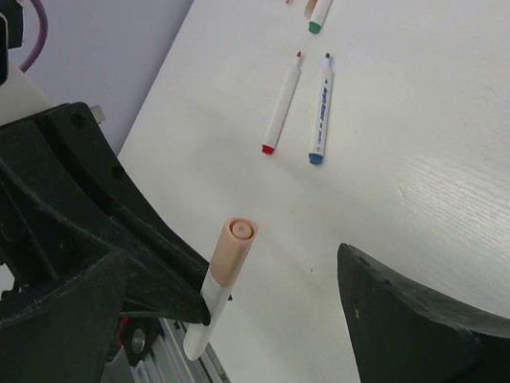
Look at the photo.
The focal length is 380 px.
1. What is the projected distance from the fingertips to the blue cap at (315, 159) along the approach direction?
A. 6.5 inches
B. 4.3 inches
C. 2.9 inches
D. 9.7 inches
A
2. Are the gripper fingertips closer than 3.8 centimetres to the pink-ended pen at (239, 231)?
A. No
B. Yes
B
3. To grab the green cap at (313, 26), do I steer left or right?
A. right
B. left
A
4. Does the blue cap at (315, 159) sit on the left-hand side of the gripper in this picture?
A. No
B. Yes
A
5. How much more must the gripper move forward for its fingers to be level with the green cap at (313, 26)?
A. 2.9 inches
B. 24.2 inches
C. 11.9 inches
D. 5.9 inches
C
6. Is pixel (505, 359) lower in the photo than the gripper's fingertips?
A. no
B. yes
B
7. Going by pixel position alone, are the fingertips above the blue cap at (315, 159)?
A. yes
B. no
B
